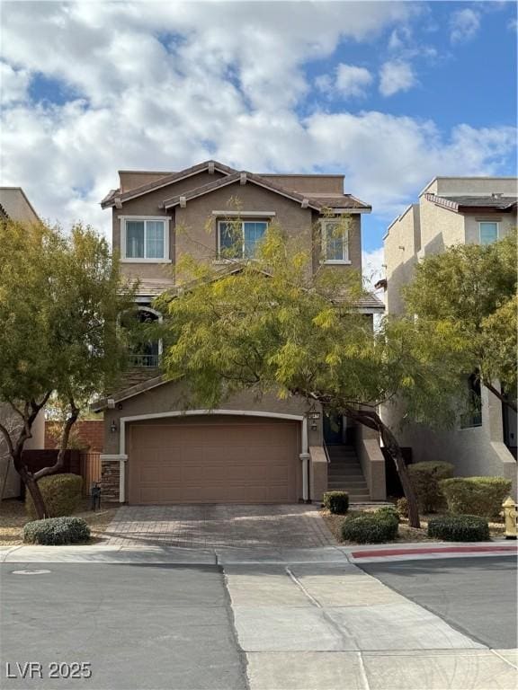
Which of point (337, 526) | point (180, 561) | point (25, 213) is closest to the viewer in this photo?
point (180, 561)

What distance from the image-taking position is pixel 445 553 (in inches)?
596

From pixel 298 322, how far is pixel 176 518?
739 centimetres

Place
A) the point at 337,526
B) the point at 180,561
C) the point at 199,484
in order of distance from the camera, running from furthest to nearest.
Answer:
the point at 199,484
the point at 337,526
the point at 180,561

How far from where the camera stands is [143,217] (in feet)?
81.3

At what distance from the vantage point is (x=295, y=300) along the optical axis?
50.3ft

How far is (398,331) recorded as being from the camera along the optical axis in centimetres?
1571

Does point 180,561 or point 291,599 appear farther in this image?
point 180,561

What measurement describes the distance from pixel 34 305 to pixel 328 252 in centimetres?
719

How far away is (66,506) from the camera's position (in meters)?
19.3

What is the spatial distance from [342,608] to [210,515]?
10347 mm

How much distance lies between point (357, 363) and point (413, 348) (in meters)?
1.35

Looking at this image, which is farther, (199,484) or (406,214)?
(406,214)

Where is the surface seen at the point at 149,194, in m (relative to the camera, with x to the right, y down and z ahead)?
(-3.51, -4.83, 24.91)

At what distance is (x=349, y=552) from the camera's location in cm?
1552

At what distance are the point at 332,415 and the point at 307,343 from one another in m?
4.41

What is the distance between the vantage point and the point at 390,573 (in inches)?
512

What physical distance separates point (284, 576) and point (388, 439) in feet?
17.6

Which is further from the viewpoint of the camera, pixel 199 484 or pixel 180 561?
pixel 199 484

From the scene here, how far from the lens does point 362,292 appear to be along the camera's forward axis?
16.5 meters

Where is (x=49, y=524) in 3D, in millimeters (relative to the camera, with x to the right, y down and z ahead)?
(-4368, 3748, 16219)

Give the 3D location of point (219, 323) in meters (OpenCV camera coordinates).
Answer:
(-0.78, -0.42, 15.47)

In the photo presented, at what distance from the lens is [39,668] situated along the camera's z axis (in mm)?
7141
